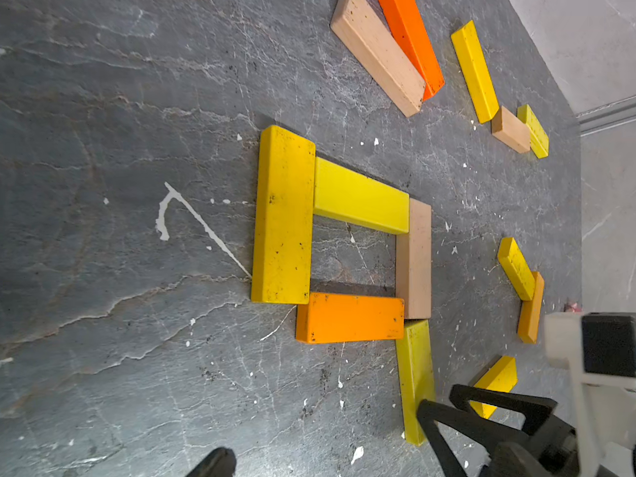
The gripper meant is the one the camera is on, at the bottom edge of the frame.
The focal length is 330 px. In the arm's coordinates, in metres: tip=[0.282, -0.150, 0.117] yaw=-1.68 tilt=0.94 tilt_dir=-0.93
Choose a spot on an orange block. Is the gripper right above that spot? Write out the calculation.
Orange block: at (336, 317)
Spot straight below the gripper: (224, 407)
Gap right in the image ≈ 0.060 m
Gap up in the image ≈ 0.043 m
Image right, in the arm's axes = (cos(yaw), sin(yaw)) = (cos(-1.68), sin(-1.68)) = (-0.109, -0.994)
Image up, in the arm's axes = (-sin(yaw), cos(yaw)) = (0.994, -0.109)
Move = gap right × image right + gap up × image up = 0.060 × (-0.109, -0.994) + 0.043 × (0.994, -0.109) = (0.036, -0.064) m
New position = tip + move = (0.282, -0.150) + (0.036, -0.064) = (0.318, -0.214) m
Distance to move = √(0.036² + (-0.064)²) = 0.073 m
Lined up (within 0.02 m)? 0.073 ≥ 0.02, so no
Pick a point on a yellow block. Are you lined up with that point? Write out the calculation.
Yellow block: at (355, 200)
Spot straight below the gripper: (224, 407)
Gap right in the image ≈ 0.073 m
Gap up in the image ≈ 0.115 m
Image right, in the arm's axes = (cos(yaw), sin(yaw)) = (cos(-1.68), sin(-1.68)) = (-0.109, -0.994)
Image up, in the arm's axes = (-sin(yaw), cos(yaw)) = (0.994, -0.109)
Move = gap right × image right + gap up × image up = 0.073 × (-0.109, -0.994) + 0.115 × (0.994, -0.109) = (0.106, -0.085) m
New position = tip + move = (0.282, -0.150) + (0.106, -0.085) = (0.388, -0.235) m
Distance to move = √(0.106² + (-0.085)²) = 0.136 m
Lined up (within 0.02 m)? 0.136 ≥ 0.02, so no
